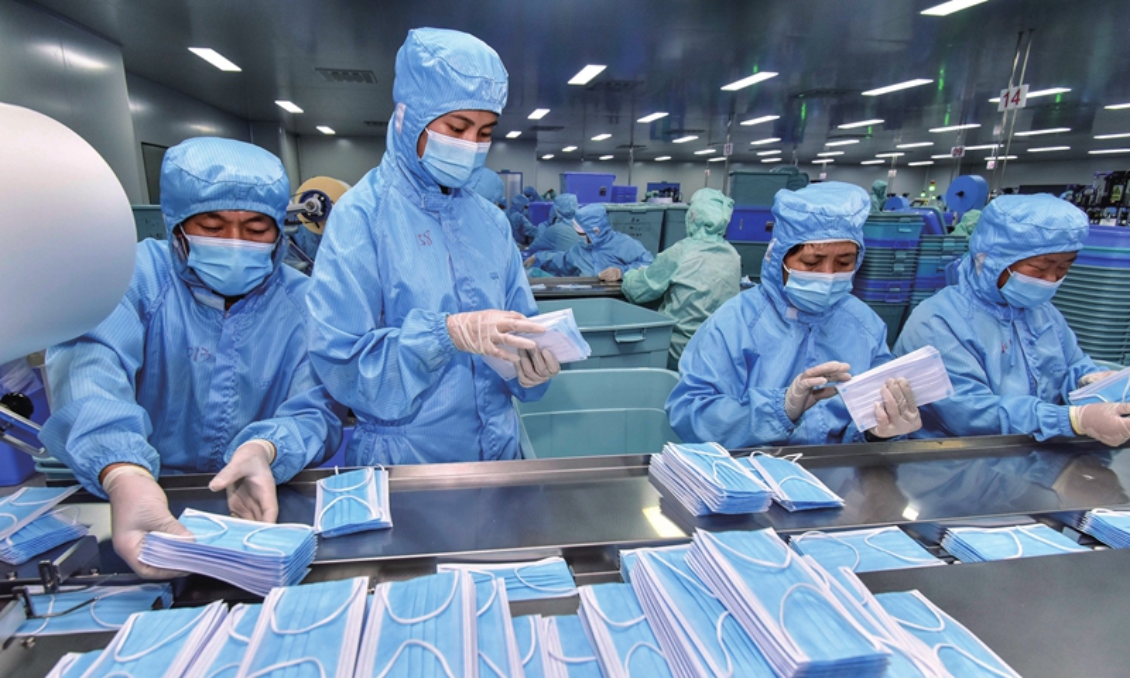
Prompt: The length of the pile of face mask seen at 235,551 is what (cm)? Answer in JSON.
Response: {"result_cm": 18}

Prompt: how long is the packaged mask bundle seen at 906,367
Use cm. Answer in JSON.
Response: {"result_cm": 17}

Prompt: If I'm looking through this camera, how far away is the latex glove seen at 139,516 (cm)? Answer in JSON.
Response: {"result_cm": 75}

